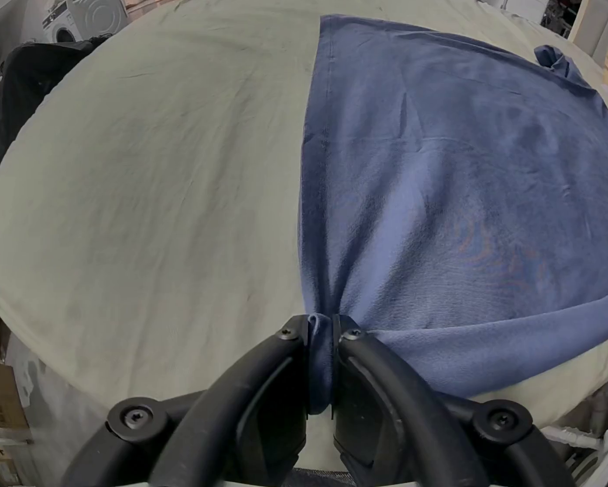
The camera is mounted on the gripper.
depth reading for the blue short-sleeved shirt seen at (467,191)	5.9 inches.
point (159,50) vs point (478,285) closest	Point (478,285).
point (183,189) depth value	6.8 inches.
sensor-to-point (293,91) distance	8.2 inches.
